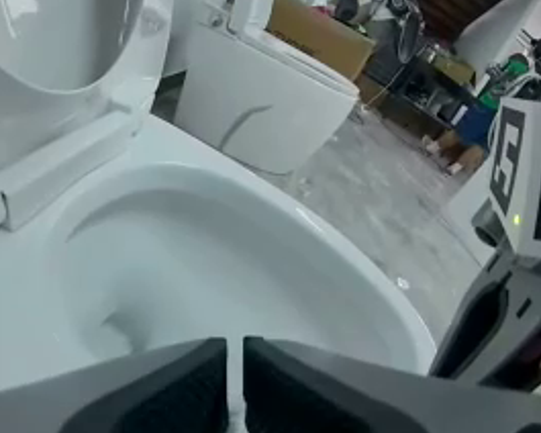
Q1. So how far away from us is the point at 282,280 in this picture in inches?
A1. 17.4 inches

Q2. Guess how far the point at 397,389 is from the lens. Give it in inches.
A2. 2.8 inches

Q3. closest to cam between the point at 164,225 and the point at 186,23?
A3. the point at 164,225

Q4. In this photo, does the point at 158,99 lie less than 30 inches from the point the shot was taken from? Answer yes or no.
A4. no

